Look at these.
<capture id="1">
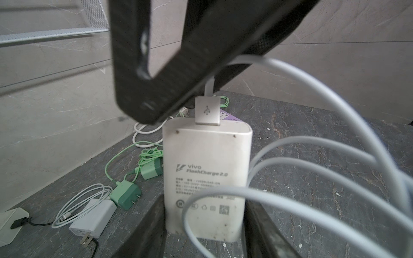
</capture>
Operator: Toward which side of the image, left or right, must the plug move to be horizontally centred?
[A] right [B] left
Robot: A
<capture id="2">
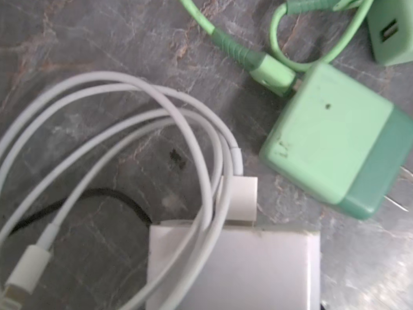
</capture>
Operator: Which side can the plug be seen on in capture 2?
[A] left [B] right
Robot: B
